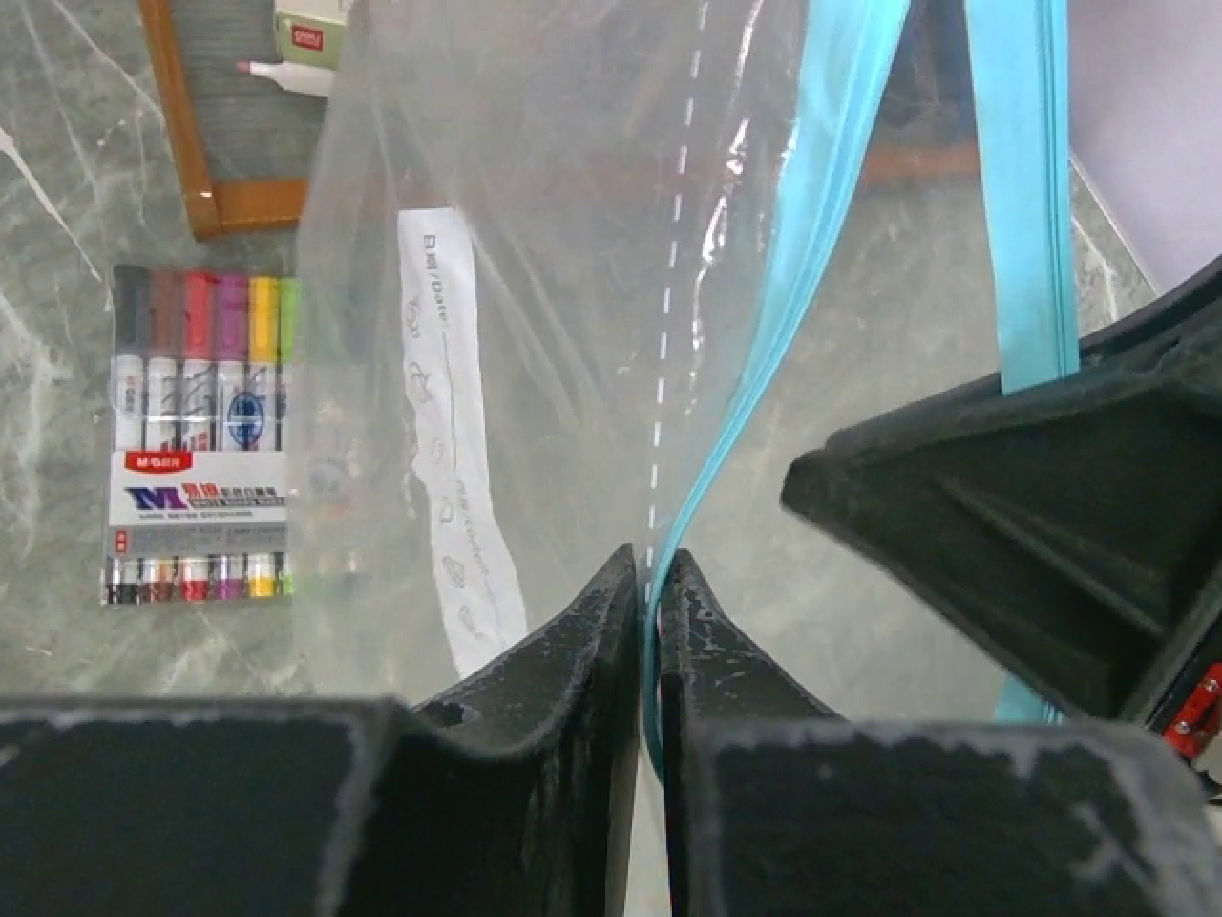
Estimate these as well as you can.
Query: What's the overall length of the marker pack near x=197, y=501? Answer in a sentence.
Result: It's 13.8 cm long.
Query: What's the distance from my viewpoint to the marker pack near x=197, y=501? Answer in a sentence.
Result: Its depth is about 32.7 cm.
